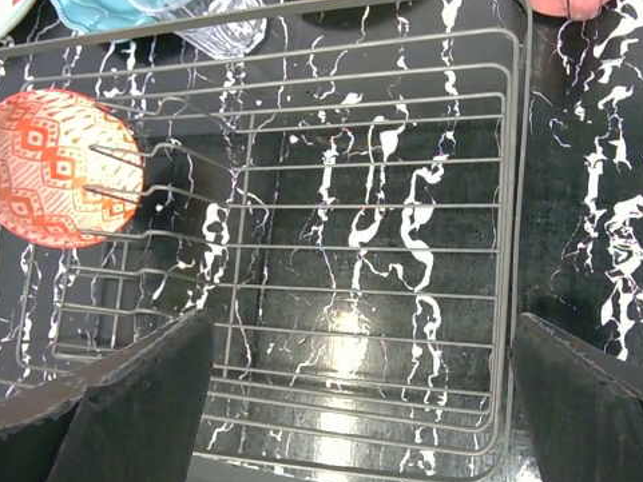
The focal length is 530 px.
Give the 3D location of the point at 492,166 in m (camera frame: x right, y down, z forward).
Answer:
(0.120, -0.052, 0.359)

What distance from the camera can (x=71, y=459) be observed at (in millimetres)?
81

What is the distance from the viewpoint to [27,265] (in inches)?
20.48

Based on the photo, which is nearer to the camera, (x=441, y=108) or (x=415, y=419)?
(x=415, y=419)

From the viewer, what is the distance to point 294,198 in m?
0.417

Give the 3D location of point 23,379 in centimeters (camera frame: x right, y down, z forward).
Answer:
(-27.4, 12.9, 49.8)

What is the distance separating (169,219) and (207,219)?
39 millimetres

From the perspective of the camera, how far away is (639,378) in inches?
3.51

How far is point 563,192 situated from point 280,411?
10.08 inches

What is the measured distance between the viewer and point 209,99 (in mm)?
467

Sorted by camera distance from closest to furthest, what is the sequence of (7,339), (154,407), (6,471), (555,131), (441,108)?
1. (6,471)
2. (154,407)
3. (555,131)
4. (441,108)
5. (7,339)

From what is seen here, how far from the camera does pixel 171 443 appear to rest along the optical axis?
0.120 m

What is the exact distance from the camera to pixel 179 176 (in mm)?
465

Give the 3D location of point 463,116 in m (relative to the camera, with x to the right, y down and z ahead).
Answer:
(0.098, -0.086, 0.358)

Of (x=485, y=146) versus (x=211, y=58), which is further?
(x=211, y=58)

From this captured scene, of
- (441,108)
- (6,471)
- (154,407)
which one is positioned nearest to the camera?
(6,471)

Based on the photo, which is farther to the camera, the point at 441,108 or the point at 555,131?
the point at 441,108

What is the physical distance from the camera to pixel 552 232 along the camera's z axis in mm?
336

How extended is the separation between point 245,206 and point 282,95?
0.317 ft

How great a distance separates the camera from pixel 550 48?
35.7 cm

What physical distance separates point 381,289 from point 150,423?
10.98 inches

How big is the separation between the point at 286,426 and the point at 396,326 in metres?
0.112

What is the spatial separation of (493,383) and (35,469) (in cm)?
30.9
